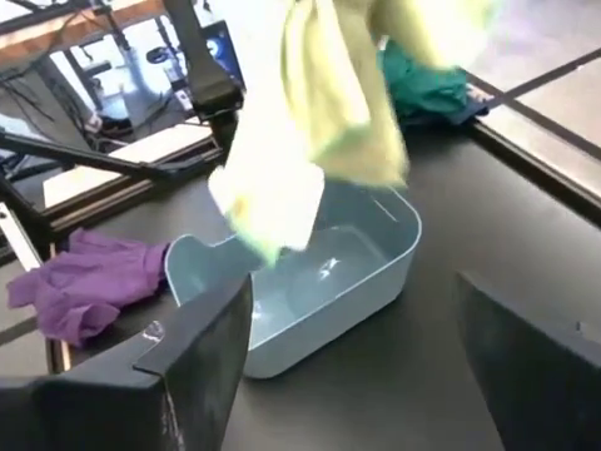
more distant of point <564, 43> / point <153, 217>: Point <564, 43>.
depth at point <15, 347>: 591 millimetres.
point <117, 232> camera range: 705 millimetres.
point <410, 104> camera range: 710 millimetres.
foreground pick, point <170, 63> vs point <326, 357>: Point <326, 357>.
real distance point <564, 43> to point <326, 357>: 2839 millimetres.
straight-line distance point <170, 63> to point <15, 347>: 2404 millimetres.
